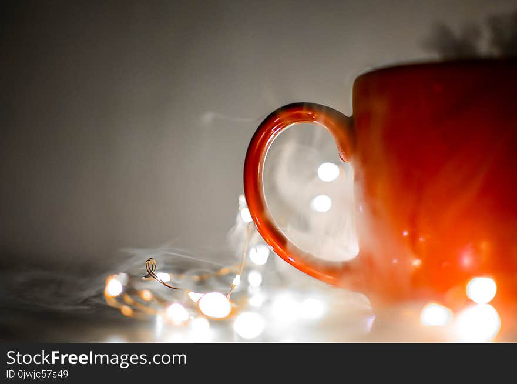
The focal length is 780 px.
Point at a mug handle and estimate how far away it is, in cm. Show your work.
Pixel: (258, 196)
Edge pixels: (289, 104), (302, 270)
Size in the image = sqrt((302 - 289)^2 + (270 - 104)^2) = 167 px
Physical size ≈ 6.6 cm
Depth = focal length * physical size / size in the image = 780 * 6.6 / 167 = 30.8 cm
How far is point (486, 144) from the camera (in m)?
0.283
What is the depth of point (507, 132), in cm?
28.3
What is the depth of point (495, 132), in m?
0.283
